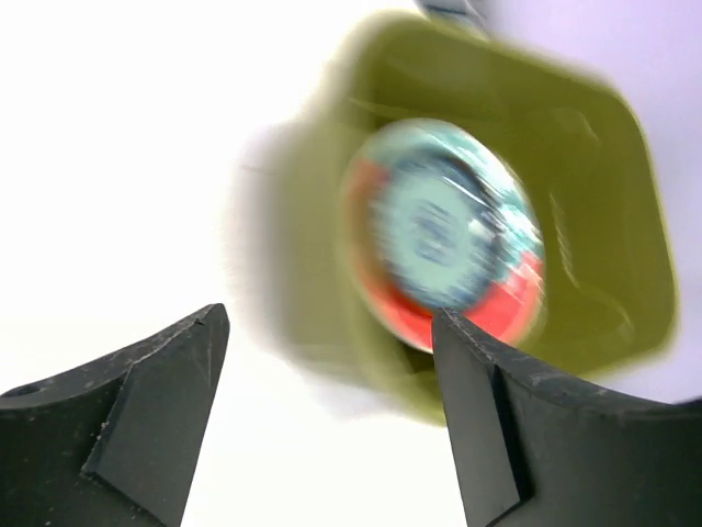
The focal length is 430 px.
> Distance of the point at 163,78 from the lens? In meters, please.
0.365
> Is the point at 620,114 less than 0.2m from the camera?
No.
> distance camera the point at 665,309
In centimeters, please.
41.3
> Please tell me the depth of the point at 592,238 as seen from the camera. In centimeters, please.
49.7
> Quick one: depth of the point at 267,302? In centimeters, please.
38.2
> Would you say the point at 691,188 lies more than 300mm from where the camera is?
Yes.
